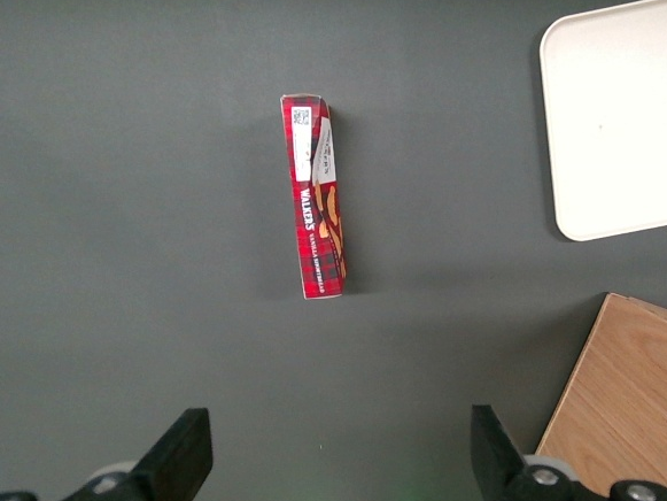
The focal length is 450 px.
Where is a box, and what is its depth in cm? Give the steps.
Position in the image: (307, 123)
Endpoints: (303, 94), (327, 296)
Apparent size = sqrt((327 - 303)^2 + (296 - 94)^2) = 203 px
Actual size ≈ 20.5 cm
Distance = focal length * actual size / apparent size = 450 * 20.5 / 203 = 45.4 cm
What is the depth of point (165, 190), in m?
0.559
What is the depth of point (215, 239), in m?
0.573
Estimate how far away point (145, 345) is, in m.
0.605
